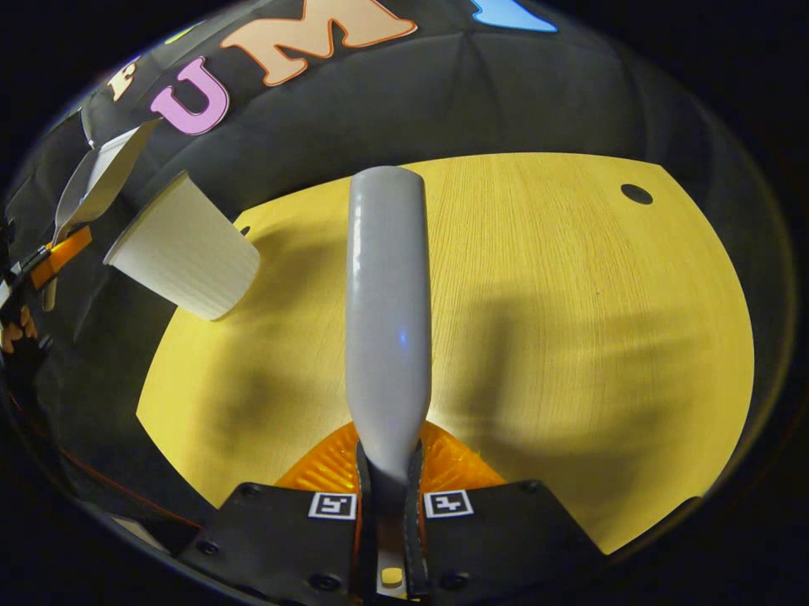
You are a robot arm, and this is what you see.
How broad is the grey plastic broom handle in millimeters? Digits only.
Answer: 31
